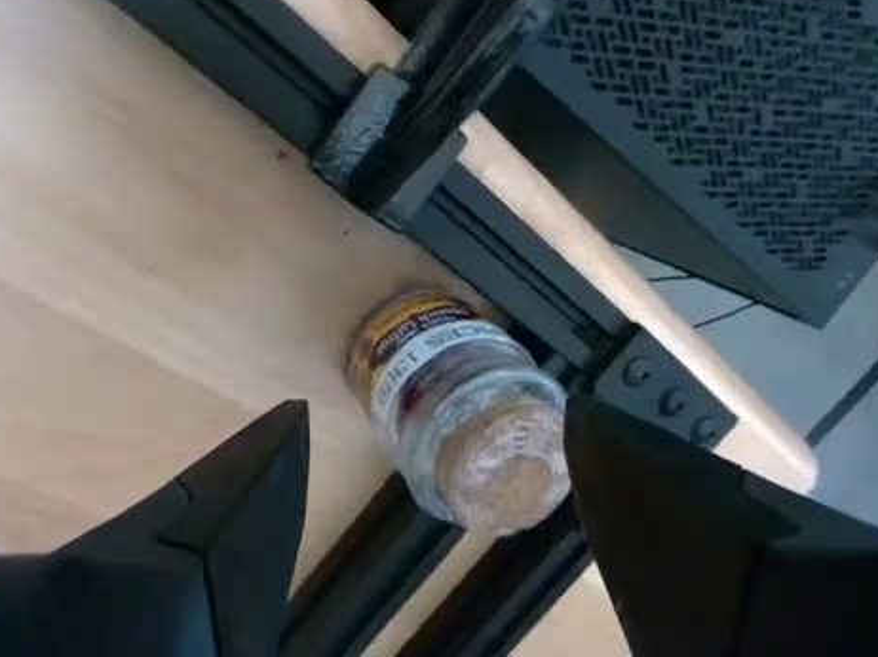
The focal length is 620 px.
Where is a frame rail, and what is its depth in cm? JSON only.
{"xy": [331, 88], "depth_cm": 12.3}
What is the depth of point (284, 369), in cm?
16.7
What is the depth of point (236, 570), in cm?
6.9
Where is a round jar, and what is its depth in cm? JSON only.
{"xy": [470, 414], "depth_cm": 12.8}
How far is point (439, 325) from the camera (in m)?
0.15
